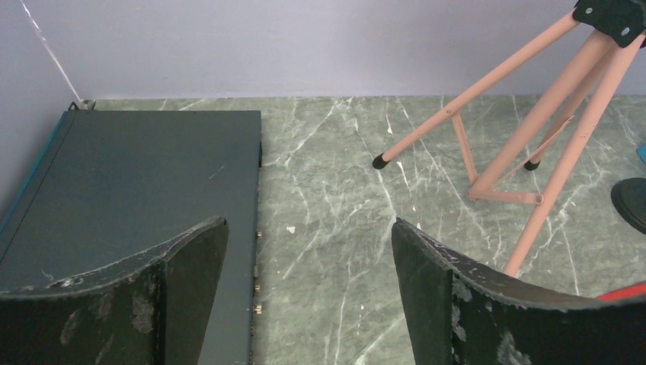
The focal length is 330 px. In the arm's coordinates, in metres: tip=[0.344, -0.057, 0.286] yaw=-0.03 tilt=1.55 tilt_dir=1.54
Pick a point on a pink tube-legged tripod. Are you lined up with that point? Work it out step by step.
Pink tube-legged tripod: at (575, 80)
Going straight down, the gripper lands at: (297, 350)
Offset right in the image: about 0.243 m
Offset up in the image: about 0.190 m
Image right, in the arm's axes = (cos(yaw), sin(yaw)) = (cos(-0.03), sin(-0.03)) = (1.000, -0.030)
Image up, in the arm's axes = (-sin(yaw), cos(yaw)) = (0.030, 1.000)
Move = offset right * image right + offset up * image up = 0.243 * (1.000, -0.030) + 0.190 * (0.030, 1.000) = (0.249, 0.183) m
Target = tip + move = (0.344, -0.057) + (0.249, 0.183) = (0.593, 0.126) m
Distance to move = sqrt(0.249^2 + 0.183^2) = 0.309 m
Lined up (within 0.02 m)? 0.309 >= 0.02, so no
